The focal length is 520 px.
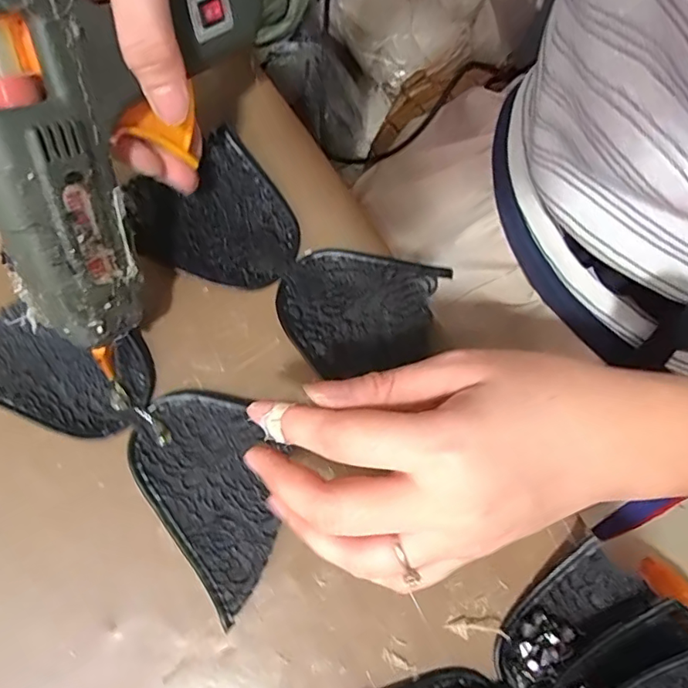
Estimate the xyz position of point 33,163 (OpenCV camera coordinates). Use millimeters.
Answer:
(-120, -68, 199)

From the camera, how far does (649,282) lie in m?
0.351

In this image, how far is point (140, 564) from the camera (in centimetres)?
26.3

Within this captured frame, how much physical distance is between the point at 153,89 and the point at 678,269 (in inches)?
12.21

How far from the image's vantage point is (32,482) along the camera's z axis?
0.268 meters

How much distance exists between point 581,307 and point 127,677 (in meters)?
0.375

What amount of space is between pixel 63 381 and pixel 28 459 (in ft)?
0.153

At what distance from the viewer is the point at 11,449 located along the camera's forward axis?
0.271m

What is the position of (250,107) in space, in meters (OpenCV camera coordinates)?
(-0.061, -0.144, 0.339)

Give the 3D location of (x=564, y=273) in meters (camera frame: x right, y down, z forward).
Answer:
(0.152, -0.047, 0.396)

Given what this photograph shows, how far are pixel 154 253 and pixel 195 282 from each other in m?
0.029

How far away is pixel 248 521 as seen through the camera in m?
0.266

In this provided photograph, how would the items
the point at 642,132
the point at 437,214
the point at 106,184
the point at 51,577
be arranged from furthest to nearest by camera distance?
the point at 437,214, the point at 642,132, the point at 51,577, the point at 106,184

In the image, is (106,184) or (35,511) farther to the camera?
(35,511)

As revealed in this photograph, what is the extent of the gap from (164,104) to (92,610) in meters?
0.252

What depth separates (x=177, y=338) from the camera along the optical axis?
0.982 ft

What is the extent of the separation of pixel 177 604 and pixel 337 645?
0.087 metres

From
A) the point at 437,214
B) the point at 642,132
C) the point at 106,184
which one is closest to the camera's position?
the point at 106,184

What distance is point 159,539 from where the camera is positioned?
0.265m

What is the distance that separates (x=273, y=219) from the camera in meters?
0.320

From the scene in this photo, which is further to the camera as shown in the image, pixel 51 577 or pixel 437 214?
pixel 437 214

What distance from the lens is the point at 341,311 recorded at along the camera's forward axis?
1.014 feet

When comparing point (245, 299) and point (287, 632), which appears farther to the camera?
point (245, 299)
